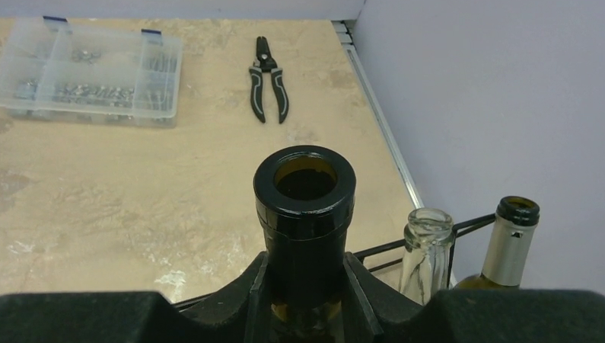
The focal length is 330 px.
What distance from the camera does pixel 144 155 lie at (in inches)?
17.20

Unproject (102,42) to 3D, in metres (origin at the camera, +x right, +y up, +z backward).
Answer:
(-0.275, 0.177, -0.461)

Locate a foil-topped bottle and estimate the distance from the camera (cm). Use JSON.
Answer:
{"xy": [514, 231], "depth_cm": 24.2}

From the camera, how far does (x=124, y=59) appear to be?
0.456m

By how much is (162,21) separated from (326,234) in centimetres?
57.4

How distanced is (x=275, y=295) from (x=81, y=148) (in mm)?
421

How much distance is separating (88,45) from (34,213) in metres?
0.231

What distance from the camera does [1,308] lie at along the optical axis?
3.4cm

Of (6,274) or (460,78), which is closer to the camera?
(6,274)

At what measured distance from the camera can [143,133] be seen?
17.71 inches

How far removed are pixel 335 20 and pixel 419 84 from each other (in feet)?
0.798

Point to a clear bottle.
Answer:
[429, 226]

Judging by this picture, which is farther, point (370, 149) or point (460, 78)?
point (370, 149)

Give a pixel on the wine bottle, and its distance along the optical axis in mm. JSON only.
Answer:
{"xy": [306, 187], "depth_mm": 107}

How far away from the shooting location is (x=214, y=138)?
47.3 centimetres

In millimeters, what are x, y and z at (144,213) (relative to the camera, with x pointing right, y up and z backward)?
(-192, -51, -405)

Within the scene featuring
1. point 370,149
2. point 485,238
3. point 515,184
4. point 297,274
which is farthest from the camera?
point 370,149

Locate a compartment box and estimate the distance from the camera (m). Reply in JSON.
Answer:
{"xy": [86, 73], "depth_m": 0.434}

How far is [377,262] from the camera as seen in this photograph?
1.467ft

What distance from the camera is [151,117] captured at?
431 mm

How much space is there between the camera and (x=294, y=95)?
54.3cm
